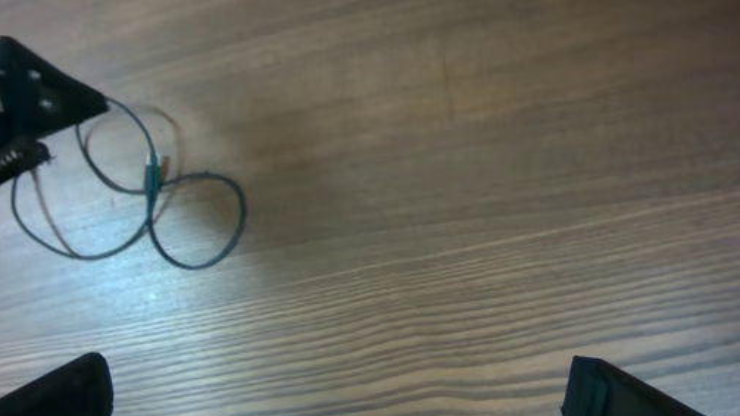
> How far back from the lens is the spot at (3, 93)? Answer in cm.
Around 28.2 cm.
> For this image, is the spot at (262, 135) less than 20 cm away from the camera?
no
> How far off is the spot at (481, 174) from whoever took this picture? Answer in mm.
Depth: 465 mm.
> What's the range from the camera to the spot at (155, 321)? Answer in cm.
Somewhere near 47.5 cm.
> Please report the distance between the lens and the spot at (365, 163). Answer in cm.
Roughly 48.0 cm.
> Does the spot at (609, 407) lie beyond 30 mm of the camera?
yes
